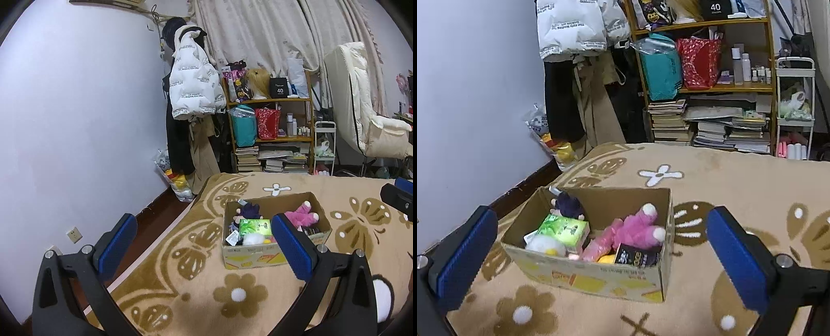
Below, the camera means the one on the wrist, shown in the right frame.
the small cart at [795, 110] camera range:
92 centimeters
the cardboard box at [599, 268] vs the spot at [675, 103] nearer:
the cardboard box at [599, 268]
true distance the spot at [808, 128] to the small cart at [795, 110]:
16 centimeters
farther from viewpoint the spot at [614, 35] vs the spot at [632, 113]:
the spot at [632, 113]
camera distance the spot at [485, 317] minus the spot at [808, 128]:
-66 centimeters
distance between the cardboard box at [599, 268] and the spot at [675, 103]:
106 centimeters
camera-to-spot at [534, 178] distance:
145 centimeters
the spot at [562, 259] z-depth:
30 centimeters
